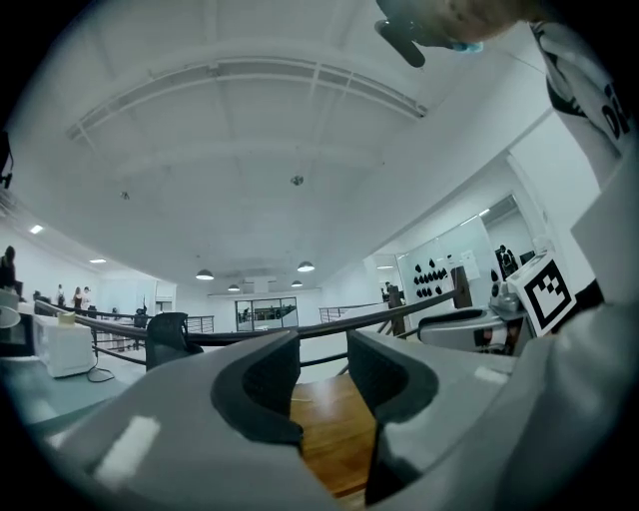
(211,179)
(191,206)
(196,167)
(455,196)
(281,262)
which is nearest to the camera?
(455,196)

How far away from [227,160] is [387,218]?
2.977 m

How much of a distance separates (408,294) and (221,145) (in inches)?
216.59

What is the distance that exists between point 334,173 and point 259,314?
5.405 metres

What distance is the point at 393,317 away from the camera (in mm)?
1060

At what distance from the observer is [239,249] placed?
4175 mm

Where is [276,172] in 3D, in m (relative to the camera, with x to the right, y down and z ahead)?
(-0.824, -1.576, 2.470)

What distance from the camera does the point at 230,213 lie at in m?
3.015

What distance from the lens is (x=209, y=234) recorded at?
334.5 centimetres

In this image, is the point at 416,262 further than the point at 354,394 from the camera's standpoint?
Yes

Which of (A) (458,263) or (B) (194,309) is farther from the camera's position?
(B) (194,309)

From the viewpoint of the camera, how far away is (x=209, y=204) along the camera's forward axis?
2.645 m

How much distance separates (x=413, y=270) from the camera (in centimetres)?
411.2

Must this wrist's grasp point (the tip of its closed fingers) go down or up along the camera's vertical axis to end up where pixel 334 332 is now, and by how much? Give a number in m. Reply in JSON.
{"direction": "down", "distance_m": 0.428}

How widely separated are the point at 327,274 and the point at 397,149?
3993 mm

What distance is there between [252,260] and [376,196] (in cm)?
425.7

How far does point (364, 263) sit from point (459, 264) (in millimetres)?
2373

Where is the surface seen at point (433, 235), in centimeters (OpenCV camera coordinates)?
(300.6, -63.3, 348.5)

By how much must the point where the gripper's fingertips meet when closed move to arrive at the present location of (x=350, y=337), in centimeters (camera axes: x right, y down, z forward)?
(1.2, 0.0, -1.7)

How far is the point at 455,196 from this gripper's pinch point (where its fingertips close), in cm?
248.9

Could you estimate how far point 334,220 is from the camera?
12.832ft

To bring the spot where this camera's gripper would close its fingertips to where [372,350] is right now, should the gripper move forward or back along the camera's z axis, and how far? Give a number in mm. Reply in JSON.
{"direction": "back", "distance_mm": 41}

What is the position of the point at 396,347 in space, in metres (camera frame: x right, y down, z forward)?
(0.036, 0.043, 0.062)

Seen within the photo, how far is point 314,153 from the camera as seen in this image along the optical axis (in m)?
2.281

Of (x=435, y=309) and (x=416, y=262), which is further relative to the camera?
(x=416, y=262)

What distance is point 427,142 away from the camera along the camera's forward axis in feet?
5.279

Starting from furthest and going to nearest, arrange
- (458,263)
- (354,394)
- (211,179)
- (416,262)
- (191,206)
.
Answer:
1. (416,262)
2. (458,263)
3. (191,206)
4. (211,179)
5. (354,394)
